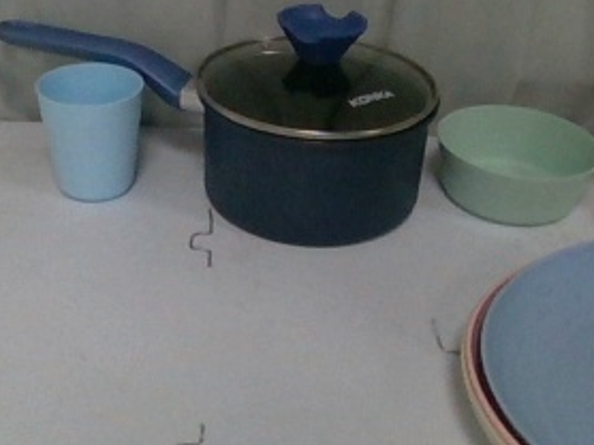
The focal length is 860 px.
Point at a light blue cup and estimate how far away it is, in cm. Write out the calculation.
Pixel: (88, 101)
Opposite edges: (89, 63), (89, 200)
Span in pixels = 200 - 63 = 137 px
Actual span ≈ 10.3 cm
Depth = focal length × actual span / span in pixels = 860 × 10.3 / 137 = 64.7 cm
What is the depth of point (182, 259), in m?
0.566
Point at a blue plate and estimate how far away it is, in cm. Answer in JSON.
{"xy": [586, 330], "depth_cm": 49.8}
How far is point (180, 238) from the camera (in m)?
0.589
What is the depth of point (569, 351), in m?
0.482
